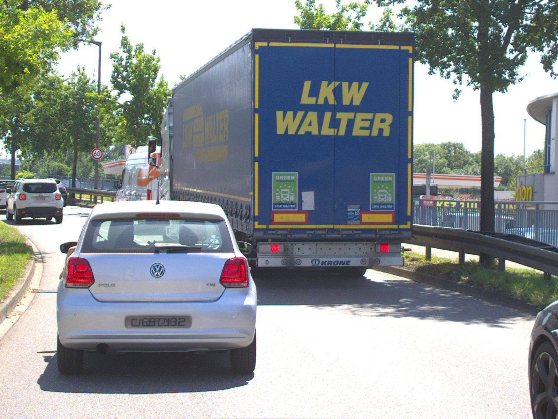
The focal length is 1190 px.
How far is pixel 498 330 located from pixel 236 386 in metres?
4.99

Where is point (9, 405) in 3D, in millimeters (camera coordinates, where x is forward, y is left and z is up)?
(8542, 1929, -1393)

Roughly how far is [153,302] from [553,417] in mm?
3397

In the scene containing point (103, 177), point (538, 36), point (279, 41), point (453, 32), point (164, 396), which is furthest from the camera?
point (103, 177)

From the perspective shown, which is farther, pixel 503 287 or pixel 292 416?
pixel 503 287

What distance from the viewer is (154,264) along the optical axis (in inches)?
370

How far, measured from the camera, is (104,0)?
89.0 ft

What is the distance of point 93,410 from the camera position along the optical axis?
847 cm

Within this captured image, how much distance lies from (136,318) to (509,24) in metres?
11.4

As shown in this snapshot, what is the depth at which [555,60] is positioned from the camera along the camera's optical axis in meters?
20.2

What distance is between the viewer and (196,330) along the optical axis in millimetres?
9350

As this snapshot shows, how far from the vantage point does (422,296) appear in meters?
17.5

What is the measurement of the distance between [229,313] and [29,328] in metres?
4.57

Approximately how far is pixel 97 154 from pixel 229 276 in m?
53.4

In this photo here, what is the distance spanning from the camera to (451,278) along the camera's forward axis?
19.2m

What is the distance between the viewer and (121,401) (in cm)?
870

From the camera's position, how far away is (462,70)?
21.9 meters

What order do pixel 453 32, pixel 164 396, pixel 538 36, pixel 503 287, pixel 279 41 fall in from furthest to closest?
pixel 453 32 > pixel 538 36 > pixel 279 41 > pixel 503 287 > pixel 164 396

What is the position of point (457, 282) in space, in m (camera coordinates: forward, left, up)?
(18.94, -2.81, -1.14)

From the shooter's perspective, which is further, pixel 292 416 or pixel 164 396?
pixel 164 396

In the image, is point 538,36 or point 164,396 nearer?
point 164,396

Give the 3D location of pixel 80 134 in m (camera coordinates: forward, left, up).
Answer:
(65.21, 10.87, 4.04)

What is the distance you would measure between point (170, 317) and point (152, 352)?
30cm
